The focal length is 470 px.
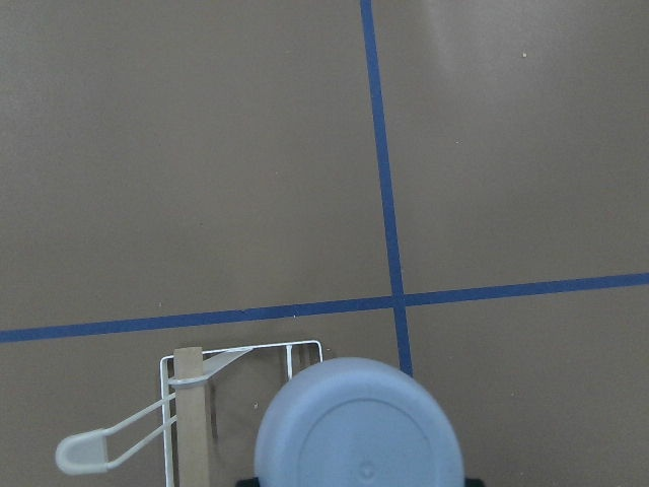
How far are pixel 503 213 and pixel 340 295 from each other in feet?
0.523

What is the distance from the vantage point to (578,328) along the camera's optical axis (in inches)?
15.63

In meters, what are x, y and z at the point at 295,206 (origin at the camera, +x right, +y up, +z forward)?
(-0.025, 0.034, 0.413)

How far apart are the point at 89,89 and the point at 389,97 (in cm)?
27.3

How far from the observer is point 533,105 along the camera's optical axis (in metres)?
0.423

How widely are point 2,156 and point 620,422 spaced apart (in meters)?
0.580

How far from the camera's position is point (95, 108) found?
1.398ft

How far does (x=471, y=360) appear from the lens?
394 millimetres

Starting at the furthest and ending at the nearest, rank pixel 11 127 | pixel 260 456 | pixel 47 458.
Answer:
pixel 11 127, pixel 47 458, pixel 260 456

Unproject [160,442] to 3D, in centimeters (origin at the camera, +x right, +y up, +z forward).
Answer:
(-13.4, -16.2, 38.5)

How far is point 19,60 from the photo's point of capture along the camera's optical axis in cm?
43.3

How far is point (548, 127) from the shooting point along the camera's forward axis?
42.0cm

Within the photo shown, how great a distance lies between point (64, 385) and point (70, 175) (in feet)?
0.594

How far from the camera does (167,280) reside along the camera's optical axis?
40.4 centimetres

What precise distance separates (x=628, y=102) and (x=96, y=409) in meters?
0.534

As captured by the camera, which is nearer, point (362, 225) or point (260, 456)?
point (260, 456)

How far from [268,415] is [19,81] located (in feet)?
1.341

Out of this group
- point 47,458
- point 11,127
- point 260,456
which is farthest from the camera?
point 11,127

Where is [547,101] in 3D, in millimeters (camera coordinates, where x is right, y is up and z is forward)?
(200, 129, 423)

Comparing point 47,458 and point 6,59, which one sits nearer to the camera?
point 47,458

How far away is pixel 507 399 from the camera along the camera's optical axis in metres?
0.390

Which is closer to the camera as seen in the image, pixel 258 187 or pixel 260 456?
pixel 260 456

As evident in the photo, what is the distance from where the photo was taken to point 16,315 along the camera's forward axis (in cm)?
40.0
